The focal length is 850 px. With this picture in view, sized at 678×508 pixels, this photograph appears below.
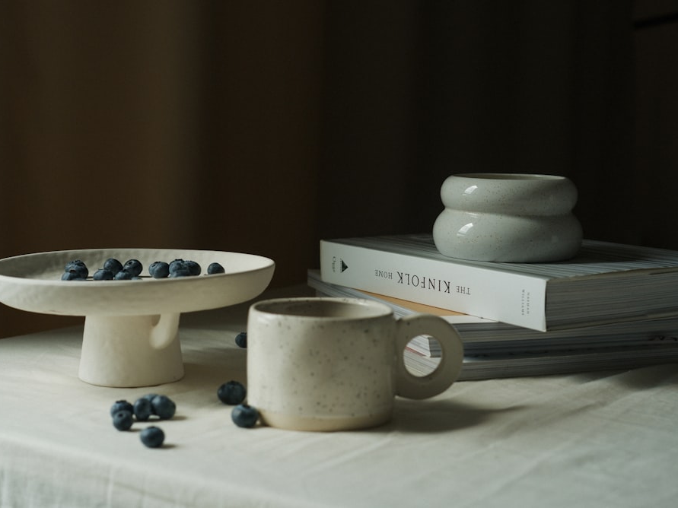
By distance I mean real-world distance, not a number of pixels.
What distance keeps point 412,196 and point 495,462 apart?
118 cm

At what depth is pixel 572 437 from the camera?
622 millimetres

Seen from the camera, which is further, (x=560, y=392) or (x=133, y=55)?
(x=133, y=55)

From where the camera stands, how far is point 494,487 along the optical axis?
52cm

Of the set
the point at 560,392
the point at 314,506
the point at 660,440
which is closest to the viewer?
the point at 314,506

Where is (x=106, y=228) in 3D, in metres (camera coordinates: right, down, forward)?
(-0.36, -0.04, 1.30)

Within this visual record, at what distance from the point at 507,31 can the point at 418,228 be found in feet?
1.46

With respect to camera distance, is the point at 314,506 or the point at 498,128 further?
the point at 498,128

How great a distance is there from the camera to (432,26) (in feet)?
5.59

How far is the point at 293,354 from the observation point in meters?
0.60

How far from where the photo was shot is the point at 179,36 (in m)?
1.38

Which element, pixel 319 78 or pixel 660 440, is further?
pixel 319 78

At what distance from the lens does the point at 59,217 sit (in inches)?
48.5

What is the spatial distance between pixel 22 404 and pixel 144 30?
804mm

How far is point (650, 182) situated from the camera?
5.96 ft

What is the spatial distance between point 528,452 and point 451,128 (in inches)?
47.2

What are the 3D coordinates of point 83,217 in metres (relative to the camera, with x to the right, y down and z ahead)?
(-0.38, -0.06, 1.26)

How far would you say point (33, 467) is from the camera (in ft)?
1.94

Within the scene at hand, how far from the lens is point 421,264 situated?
885mm

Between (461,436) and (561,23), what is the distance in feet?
4.38

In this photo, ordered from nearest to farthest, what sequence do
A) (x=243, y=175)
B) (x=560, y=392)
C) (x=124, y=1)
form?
1. (x=560, y=392)
2. (x=124, y=1)
3. (x=243, y=175)

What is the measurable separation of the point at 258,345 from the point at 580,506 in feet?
0.82

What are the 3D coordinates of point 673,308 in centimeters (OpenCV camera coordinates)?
(33, 5, 84)
